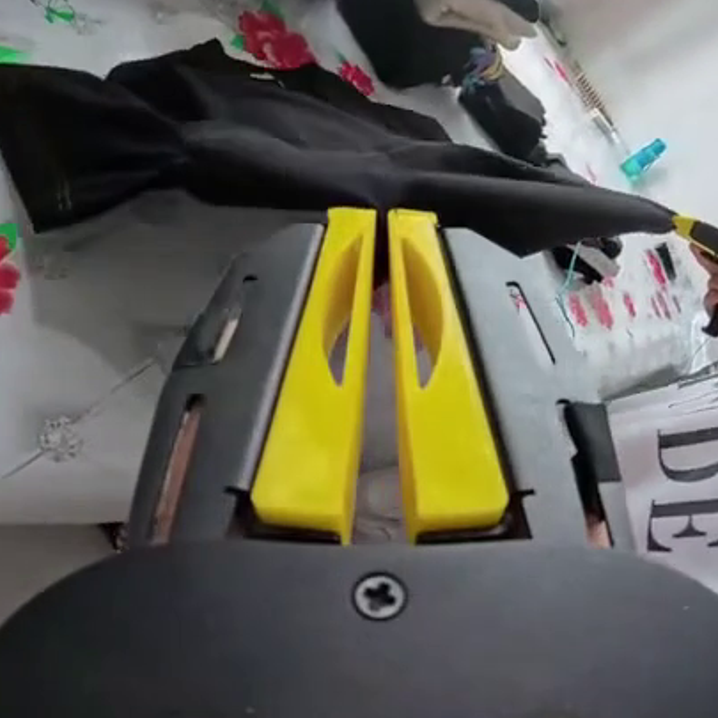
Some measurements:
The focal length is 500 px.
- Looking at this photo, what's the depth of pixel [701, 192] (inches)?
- 74.6 in.
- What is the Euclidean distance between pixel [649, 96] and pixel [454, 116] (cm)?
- 172.9 cm.
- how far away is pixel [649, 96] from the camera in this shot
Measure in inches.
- 76.6 in.
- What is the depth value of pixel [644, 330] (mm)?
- 1422 mm.
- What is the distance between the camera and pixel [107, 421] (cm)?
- 37.8 cm.
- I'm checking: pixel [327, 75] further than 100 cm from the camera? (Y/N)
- N.
